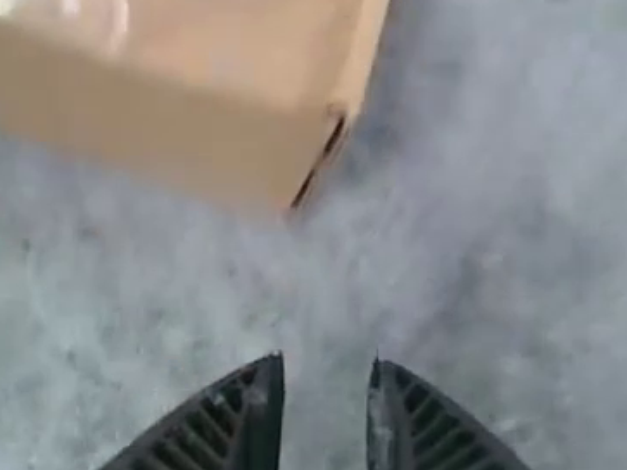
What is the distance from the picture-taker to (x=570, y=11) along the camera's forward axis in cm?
23.6

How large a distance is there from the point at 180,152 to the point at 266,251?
0.102 ft

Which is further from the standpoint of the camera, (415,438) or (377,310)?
(377,310)

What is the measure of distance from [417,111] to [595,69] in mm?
60

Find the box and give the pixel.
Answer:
(107, 104)

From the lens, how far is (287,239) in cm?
18.9

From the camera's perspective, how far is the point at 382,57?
0.215m

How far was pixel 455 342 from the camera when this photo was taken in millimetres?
187

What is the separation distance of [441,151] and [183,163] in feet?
0.228

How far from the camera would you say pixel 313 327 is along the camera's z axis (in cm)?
18.2

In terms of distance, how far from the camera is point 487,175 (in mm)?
206

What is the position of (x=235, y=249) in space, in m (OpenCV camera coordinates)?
(-0.018, 0.004, 0.186)

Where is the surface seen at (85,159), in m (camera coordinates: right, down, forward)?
(-0.053, -0.017, 0.187)

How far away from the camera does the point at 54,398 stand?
0.546ft

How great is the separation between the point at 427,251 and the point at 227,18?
3.12 inches

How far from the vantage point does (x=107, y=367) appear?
0.171 m

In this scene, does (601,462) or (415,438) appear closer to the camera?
(415,438)
